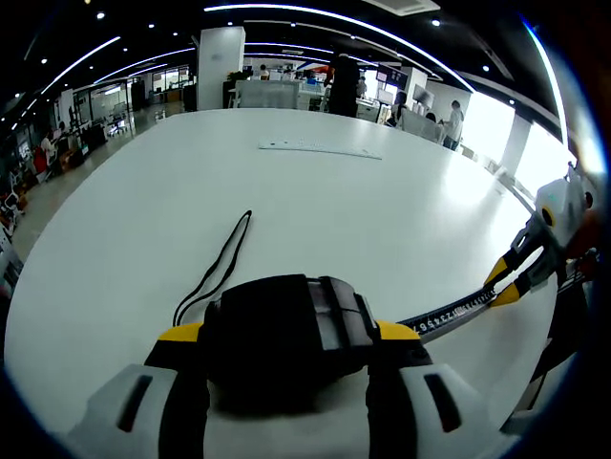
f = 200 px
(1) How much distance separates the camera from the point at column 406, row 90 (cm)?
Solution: 250.3 cm
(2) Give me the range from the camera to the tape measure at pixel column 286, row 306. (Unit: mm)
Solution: 67 mm
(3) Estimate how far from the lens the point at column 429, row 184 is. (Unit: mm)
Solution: 395 mm
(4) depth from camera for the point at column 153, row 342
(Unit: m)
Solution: 0.108 m
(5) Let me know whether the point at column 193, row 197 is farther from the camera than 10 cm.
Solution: yes
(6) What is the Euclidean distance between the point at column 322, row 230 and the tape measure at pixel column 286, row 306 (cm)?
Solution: 16.1 cm
